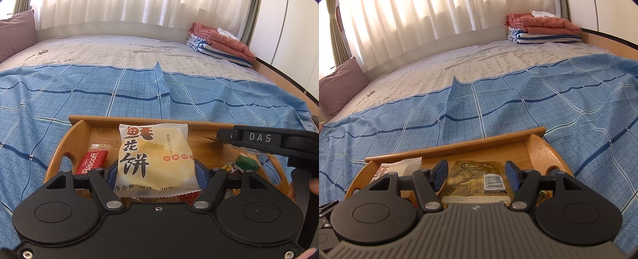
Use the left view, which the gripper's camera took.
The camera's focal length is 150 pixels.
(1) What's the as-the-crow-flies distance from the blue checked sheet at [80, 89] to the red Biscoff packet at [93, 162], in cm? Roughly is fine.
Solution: 23 cm
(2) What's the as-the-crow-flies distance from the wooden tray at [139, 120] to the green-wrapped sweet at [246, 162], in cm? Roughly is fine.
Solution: 19 cm
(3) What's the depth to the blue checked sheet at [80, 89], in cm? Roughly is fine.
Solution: 32 cm
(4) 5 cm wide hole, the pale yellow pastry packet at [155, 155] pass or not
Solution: no
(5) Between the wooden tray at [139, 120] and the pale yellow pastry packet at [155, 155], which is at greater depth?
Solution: the wooden tray
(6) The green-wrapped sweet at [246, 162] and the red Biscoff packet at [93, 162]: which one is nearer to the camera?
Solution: the red Biscoff packet
